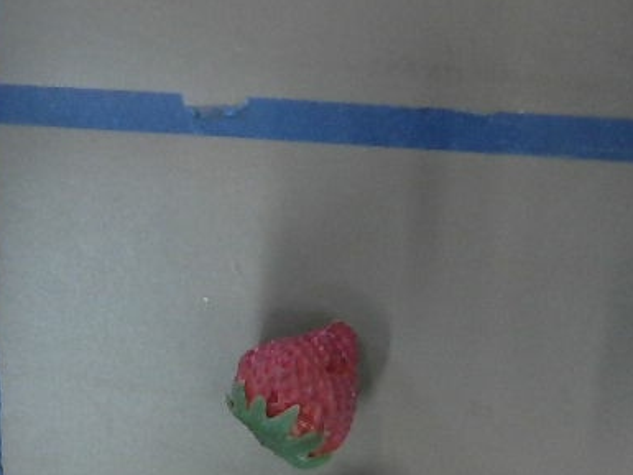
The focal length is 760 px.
The span of the strawberry at (293, 393) from edge to edge is 2.9 centimeters.
The strawberry at (293, 393) lies at roughly 17.8 centimeters from the camera.
